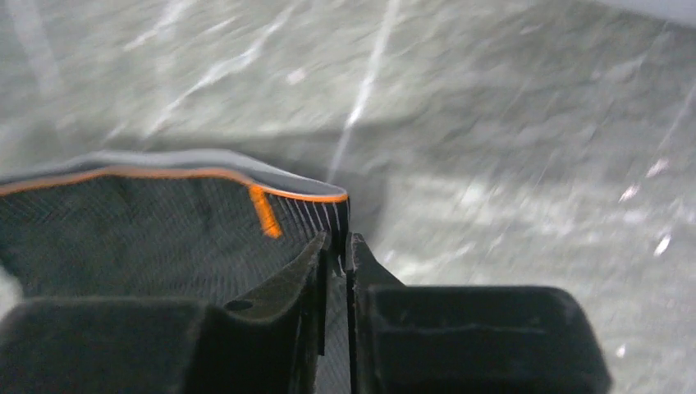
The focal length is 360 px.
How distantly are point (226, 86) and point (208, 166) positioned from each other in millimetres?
48

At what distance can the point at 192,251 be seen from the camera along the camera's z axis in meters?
0.24

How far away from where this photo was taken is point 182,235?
0.762 ft

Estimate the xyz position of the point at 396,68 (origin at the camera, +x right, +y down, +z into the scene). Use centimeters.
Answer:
(1.9, -5.7, 16.0)

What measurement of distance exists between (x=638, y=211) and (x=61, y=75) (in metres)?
0.32

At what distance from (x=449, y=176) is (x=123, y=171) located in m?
0.20

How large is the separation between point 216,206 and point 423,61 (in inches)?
5.68

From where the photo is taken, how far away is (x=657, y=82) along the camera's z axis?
13.7 centimetres

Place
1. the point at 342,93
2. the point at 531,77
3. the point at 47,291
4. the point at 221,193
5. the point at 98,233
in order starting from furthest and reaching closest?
the point at 47,291 > the point at 98,233 > the point at 221,193 > the point at 342,93 > the point at 531,77

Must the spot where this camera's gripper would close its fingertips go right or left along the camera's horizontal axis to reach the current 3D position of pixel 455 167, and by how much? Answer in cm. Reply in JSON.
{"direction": "right", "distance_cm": 5.4}

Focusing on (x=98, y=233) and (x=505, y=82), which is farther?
(x=98, y=233)

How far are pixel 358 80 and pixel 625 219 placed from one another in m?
0.14

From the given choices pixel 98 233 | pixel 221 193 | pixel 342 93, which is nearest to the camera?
pixel 342 93

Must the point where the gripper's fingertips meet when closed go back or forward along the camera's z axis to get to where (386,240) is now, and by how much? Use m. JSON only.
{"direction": "forward", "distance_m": 0.050}

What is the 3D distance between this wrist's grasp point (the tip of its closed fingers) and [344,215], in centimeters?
4.5

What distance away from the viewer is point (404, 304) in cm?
3.4

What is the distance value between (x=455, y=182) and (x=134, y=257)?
22.4 centimetres

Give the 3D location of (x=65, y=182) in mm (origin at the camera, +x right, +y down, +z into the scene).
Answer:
(-188, -8, 230)

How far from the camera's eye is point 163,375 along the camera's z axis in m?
0.03

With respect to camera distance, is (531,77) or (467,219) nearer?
(531,77)

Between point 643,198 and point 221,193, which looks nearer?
point 643,198

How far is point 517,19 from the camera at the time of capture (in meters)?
0.14

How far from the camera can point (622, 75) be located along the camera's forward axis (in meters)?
0.14

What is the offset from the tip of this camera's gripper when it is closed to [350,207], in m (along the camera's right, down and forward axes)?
(0.004, -0.012, 0.047)

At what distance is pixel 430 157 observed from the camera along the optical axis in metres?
0.17

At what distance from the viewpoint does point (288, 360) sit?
0.07 m

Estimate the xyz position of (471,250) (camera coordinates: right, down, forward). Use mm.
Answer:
(62, 29, 188)
